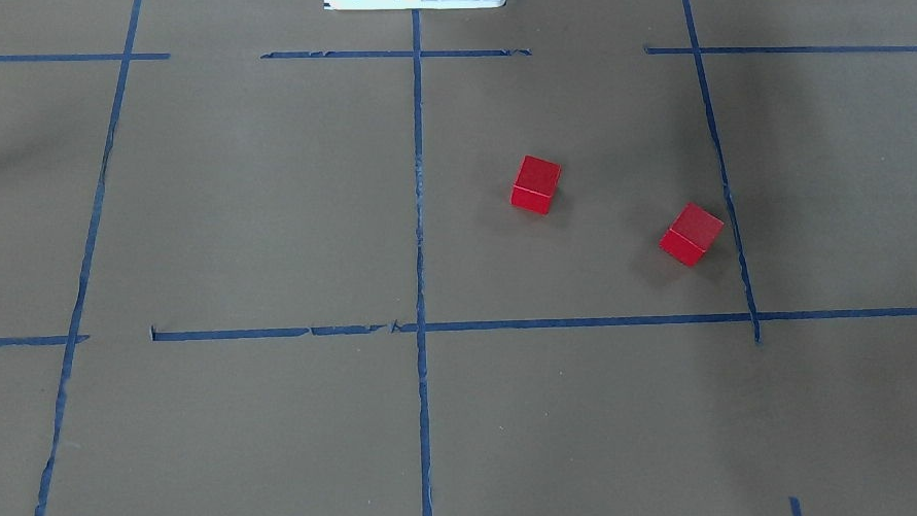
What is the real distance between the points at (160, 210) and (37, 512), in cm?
35.6
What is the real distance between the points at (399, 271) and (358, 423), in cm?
18.6
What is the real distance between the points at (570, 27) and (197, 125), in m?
0.538
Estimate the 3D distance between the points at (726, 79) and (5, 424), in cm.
99.8
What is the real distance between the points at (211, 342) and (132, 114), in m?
0.340
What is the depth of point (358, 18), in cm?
101.9
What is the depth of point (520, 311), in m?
0.847
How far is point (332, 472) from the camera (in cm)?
76.8
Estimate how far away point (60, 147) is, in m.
0.915
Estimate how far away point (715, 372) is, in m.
0.831
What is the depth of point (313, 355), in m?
0.818
